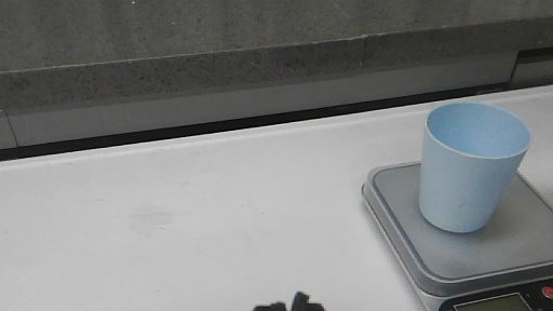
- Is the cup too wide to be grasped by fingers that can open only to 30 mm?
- yep
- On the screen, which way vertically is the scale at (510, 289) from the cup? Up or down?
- down
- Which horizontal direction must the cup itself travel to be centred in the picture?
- left
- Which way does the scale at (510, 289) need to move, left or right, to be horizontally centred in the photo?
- left
